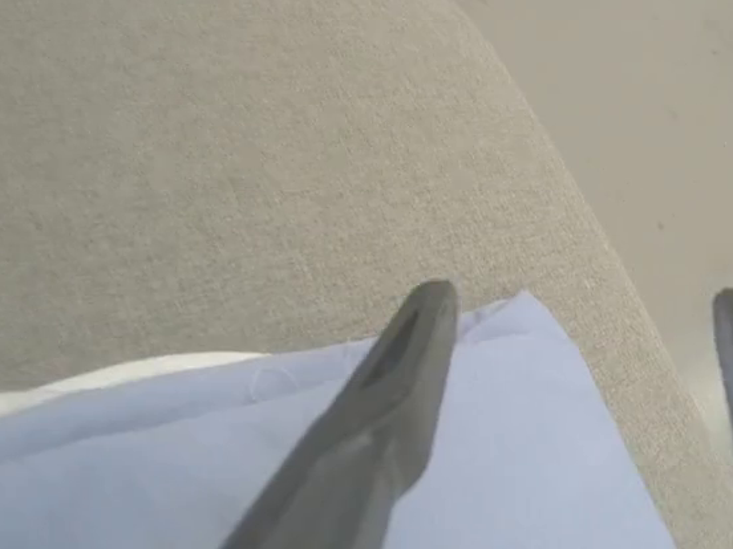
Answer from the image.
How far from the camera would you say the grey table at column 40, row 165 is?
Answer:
Close to 11.3 inches.
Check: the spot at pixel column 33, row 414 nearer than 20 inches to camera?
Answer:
yes
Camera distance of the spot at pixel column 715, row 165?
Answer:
Around 36.4 inches.
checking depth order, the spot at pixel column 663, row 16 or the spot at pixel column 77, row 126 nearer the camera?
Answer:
The spot at pixel column 77, row 126.
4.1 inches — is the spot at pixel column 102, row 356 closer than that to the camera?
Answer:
no
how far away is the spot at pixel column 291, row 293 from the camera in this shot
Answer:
The depth is 11.2 inches.
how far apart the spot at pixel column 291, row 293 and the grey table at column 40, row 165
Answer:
Roughly 4.1 inches in a straight line.
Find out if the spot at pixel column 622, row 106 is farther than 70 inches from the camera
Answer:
no
